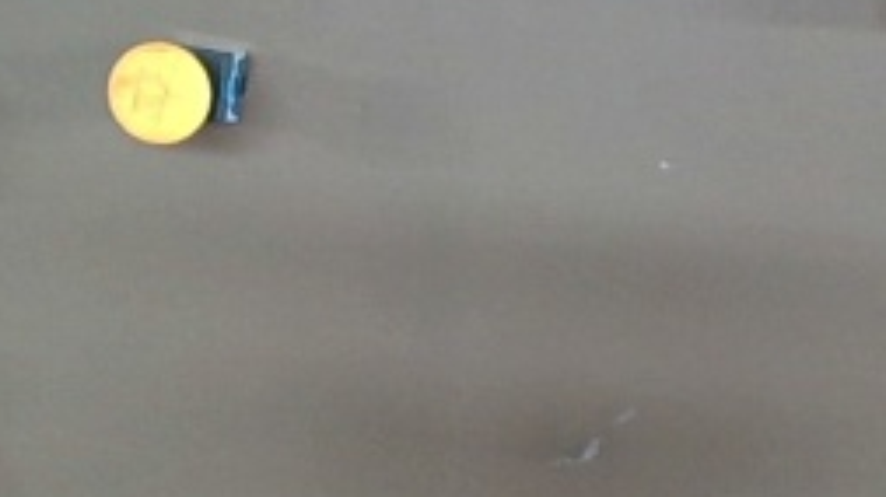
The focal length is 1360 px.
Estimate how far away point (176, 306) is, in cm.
60.9
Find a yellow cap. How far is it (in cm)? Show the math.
Pixel: (162, 89)
Edges: (110, 92), (211, 92)
Apparent span = 211 − 110 = 101 px
Physical span ≈ 3.9 cm
Depth = focal length × physical span ÷ apparent span = 1360 × 3.9 ÷ 101 = 52.5 cm
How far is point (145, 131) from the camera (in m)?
0.52
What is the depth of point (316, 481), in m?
0.62
